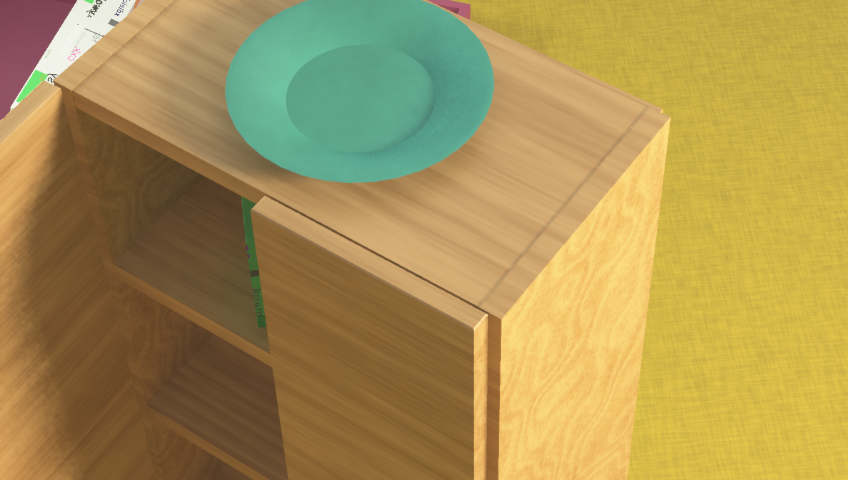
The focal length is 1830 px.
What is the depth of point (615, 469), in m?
1.371
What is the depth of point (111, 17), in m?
1.935
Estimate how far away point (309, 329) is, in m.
1.119
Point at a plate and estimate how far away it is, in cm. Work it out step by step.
Pixel: (359, 88)
Edge pixels: (225, 91), (492, 91)
Size in pixels = 492 - 225 = 267 px
True size ≈ 16.1 cm
Distance = focal length · true size / size in pixels = 1830 · 16.1 / 267 = 110.3 cm
